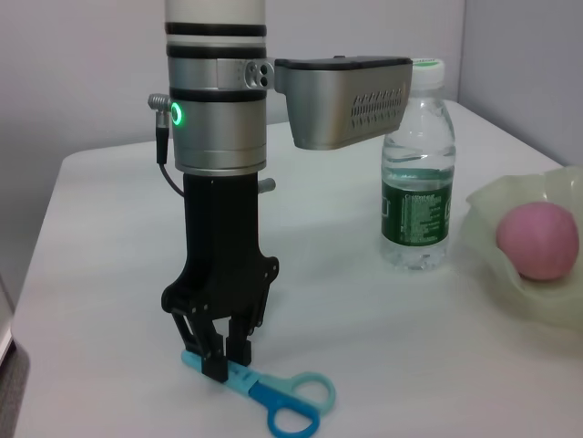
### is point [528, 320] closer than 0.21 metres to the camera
No.

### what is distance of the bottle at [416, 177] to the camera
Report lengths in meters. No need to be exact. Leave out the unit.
0.45

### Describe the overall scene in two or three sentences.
A robot arm with a black gripper reaches down to a pair of blue scissors on a white table. A clear plastic bottle with a green label stands behind it to the right. At the right edge is a pale bowl-like container with a round pink object in it.

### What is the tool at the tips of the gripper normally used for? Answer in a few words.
Cutting paper or similar materials.

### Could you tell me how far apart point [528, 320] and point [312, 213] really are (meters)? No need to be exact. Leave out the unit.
0.25

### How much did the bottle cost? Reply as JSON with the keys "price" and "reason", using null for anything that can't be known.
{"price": null, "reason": "The photo doesn't show what the bottle cost."}

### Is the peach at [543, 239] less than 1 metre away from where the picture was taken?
Yes.

